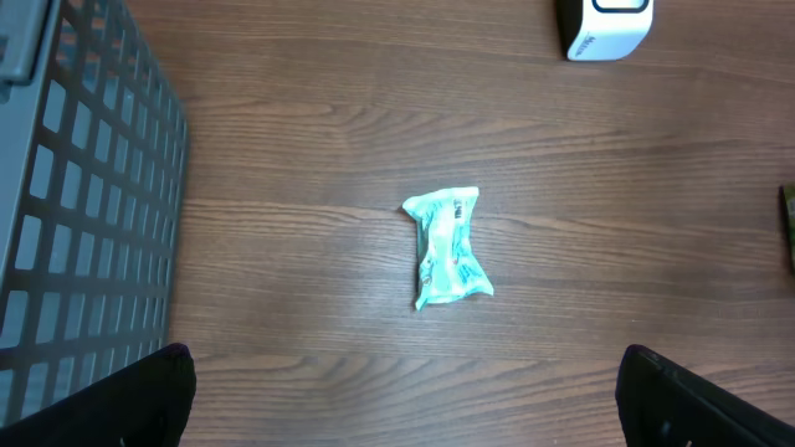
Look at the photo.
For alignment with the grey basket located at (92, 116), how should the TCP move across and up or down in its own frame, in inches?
Left 7.4in, then up 1.0in
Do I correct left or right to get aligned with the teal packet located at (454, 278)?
Right
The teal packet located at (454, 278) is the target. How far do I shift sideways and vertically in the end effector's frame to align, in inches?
Right 2.2in, then down 6.5in
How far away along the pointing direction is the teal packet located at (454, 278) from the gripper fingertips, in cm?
28.5cm
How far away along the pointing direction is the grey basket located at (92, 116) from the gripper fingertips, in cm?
17.6cm
